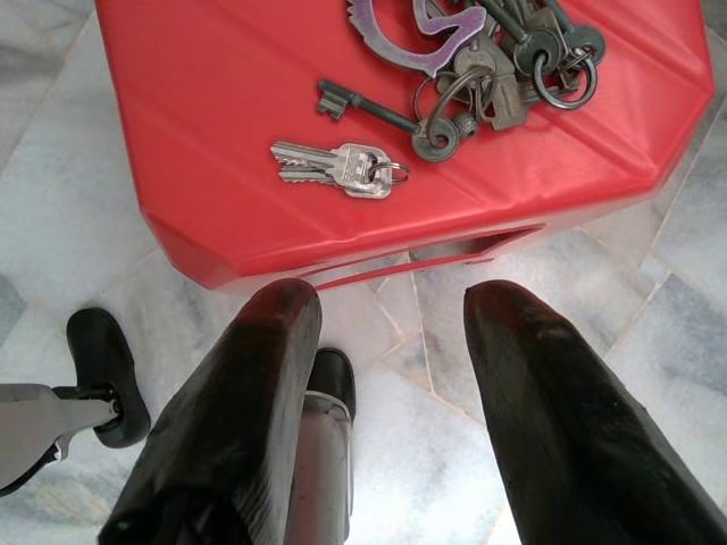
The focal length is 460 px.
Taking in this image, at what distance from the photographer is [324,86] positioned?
7.69 inches

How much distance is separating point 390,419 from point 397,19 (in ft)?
1.806

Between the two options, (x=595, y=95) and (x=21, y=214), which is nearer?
(x=595, y=95)

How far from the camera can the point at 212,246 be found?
0.199 metres

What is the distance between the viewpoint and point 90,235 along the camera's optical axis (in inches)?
24.84

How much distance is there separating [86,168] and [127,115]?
520 mm

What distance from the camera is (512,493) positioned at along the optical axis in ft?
0.247

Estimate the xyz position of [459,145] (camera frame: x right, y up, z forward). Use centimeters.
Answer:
(4.3, 5.3, 20.0)

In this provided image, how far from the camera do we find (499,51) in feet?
0.630

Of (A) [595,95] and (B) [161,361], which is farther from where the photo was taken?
(B) [161,361]

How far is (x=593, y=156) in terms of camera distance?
0.204m

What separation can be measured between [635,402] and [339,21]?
0.191m

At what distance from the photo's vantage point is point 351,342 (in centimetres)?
64.1

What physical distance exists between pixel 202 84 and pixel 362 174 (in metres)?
0.080

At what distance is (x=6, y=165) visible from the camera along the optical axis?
630mm

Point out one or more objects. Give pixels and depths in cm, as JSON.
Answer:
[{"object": "keys", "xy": [477, 57], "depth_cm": 19.2}, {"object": "long dark key", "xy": [382, 115], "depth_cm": 19.3}]

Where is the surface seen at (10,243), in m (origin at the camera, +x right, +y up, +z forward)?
(-0.486, 0.032, 0.630)

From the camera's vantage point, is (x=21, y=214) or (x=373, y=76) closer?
(x=373, y=76)
